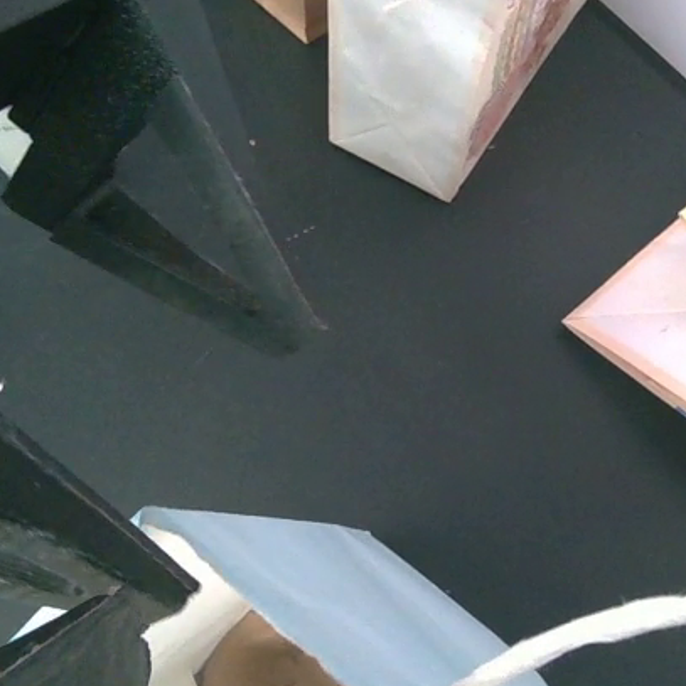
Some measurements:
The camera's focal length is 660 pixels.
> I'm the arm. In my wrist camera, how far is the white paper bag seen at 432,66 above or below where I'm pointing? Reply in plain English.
On the wrist cam picture, the white paper bag seen at 432,66 is away from where the fingers aim, vertically, by 78 millimetres up.
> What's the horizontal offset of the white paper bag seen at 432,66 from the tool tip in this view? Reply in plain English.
The lateral move that lines the hand up with the white paper bag seen at 432,66 is 10 millimetres to the left.
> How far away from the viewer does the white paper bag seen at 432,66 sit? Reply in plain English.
In camera coordinates, the white paper bag seen at 432,66 has a depth of 412 millimetres.
